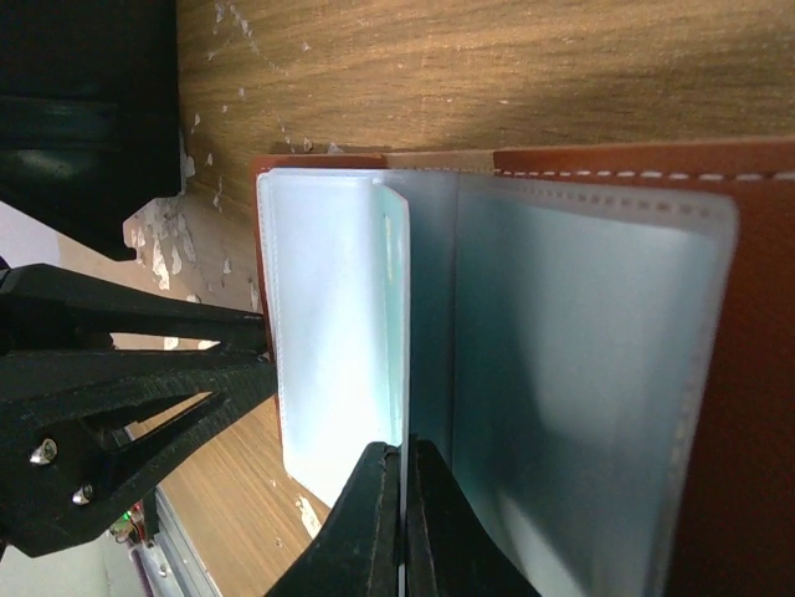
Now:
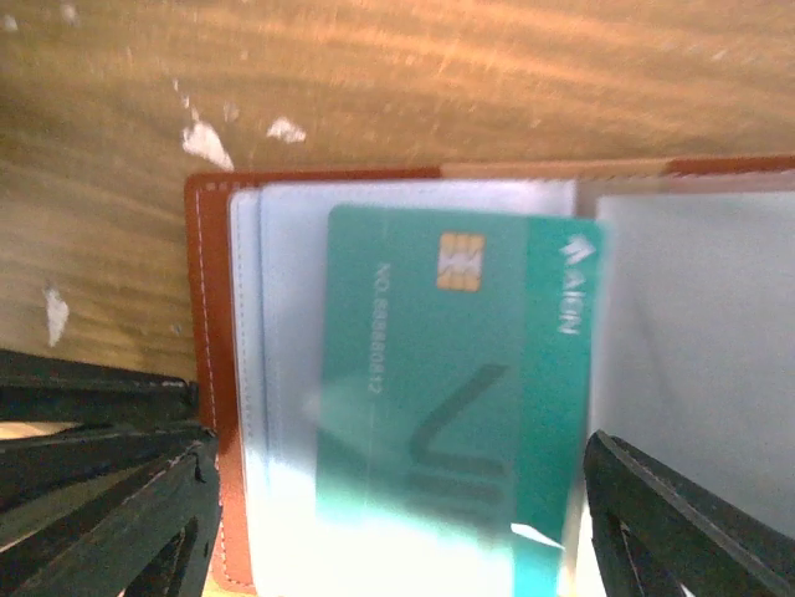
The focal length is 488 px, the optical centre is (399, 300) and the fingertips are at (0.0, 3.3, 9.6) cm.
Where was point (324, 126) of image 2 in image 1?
[354, 142]
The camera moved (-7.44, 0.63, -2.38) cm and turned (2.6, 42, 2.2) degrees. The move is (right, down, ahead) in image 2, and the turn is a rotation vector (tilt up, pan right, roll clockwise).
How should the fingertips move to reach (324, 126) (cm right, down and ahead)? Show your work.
Same point in image 1: (354, 142)
Lens distortion: small
Corrected for the turn = (354, 142) rotated by (-2.6, -42, -2.2) degrees = (-134, 111)
Disparity in x = -134 - 324 = -458 px
Pixels from centre = -134 - 399 = -533 px
Depth = (focal length × move right - pixels from centre × move ahead) / disparity = (488 × (-7.44) - (-533) × (-2.38)) / (-458) = (-3630.72 - 1268.54) / (-458) = -4899.26 / (-458) = 10.7 cm
Right of the camera = (x - centre x) × depth / focal length = (324 - 399) × 10.7 / 488 = -1.6 cm
Down from the camera = (y - centre y) × depth / focal length = (126 - 300) × 10.7 / 488 = -3.8 cm
Offset = (right, down, depth) - fingertips = (-1.6, -3.8, 10.7) - (0.0, 3.3, 9.6) = (-1.6, -7.1, 1.1) cm
Would closing now pinch that exact spot? no
